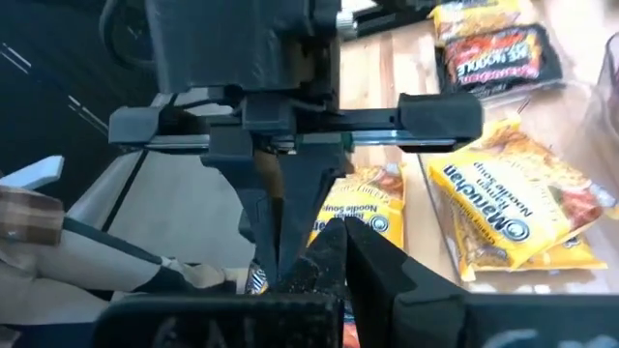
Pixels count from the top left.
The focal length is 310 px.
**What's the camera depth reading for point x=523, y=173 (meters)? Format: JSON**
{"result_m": 0.300}

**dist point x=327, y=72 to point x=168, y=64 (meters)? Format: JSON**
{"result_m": 0.067}

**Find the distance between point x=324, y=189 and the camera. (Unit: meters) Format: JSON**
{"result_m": 0.154}

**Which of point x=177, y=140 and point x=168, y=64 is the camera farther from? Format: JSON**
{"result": "point x=177, y=140"}

